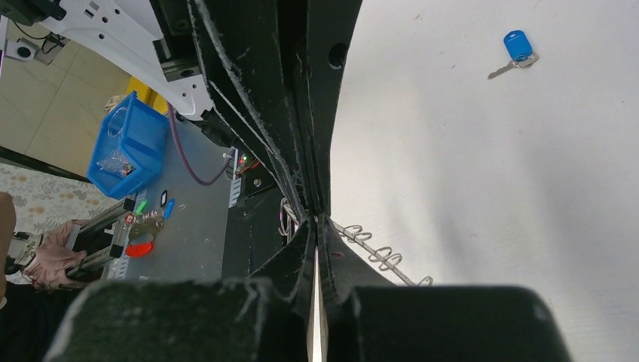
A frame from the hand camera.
Input: does the spot at pixel (411, 185) exceed 93 cm in distance from the camera
Output: no
Input: Let me know how far beyond the spot at pixel (220, 228) the spot at pixel (141, 105) sits along the viewing direction. Measure in centimetres.
Output: 27.9 cm
Input: Tell me whether the spot at pixel (123, 154) is closer to the camera than the spot at pixel (472, 87).
Output: no
Input: Depth of the spot at pixel (441, 112) from the viewer? Measure in centimetres.
Output: 40.9 cm
